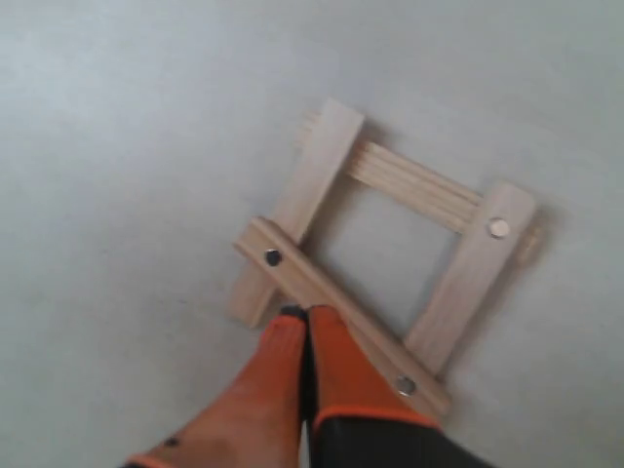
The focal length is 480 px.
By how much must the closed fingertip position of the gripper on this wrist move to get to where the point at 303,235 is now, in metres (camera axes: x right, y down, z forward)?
(-0.003, -0.022, 0.092)

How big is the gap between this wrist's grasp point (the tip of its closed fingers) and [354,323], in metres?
0.09

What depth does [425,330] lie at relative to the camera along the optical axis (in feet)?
0.67

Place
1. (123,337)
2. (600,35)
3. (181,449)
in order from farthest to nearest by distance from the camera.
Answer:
(123,337)
(600,35)
(181,449)

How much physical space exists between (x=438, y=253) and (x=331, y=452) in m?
0.16

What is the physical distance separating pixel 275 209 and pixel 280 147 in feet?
0.10

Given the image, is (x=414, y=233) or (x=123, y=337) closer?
(x=414, y=233)

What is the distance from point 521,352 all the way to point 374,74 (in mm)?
136

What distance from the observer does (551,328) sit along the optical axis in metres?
0.20

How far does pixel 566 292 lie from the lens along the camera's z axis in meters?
0.20

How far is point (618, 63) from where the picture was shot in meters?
0.20

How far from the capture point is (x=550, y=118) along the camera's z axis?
204 mm

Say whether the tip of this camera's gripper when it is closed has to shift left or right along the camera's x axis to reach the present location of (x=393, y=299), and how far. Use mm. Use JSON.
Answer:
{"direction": "right", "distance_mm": 37}

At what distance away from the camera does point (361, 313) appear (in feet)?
0.68

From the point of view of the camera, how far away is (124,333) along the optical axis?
239 millimetres

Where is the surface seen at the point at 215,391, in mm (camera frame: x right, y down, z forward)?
(-45, 85, 231)

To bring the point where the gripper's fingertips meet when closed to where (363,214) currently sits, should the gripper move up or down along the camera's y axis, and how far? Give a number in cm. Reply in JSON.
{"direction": "up", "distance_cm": 3.1}

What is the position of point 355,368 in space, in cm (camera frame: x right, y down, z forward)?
(0.8, 2.8, 8.7)

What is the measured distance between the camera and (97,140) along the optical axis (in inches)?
9.48

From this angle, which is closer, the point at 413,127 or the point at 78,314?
the point at 413,127

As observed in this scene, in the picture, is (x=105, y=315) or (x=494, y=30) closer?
(x=494, y=30)

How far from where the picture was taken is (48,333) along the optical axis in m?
0.25

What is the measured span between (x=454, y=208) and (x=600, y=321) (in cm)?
7.5

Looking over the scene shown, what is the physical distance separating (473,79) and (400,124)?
0.118ft

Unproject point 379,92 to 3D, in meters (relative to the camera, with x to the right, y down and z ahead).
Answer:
(0.031, -0.055, 0.216)

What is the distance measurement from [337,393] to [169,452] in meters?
0.03

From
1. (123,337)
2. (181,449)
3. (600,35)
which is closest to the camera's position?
(181,449)
